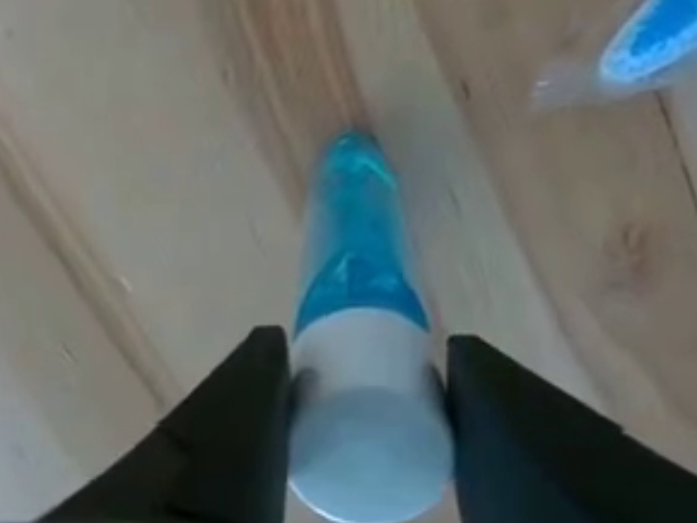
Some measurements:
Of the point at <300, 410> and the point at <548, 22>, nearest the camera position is the point at <300, 410>.
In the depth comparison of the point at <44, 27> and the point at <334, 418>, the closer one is the point at <334, 418>.
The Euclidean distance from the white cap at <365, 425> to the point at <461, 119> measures 11 centimetres.
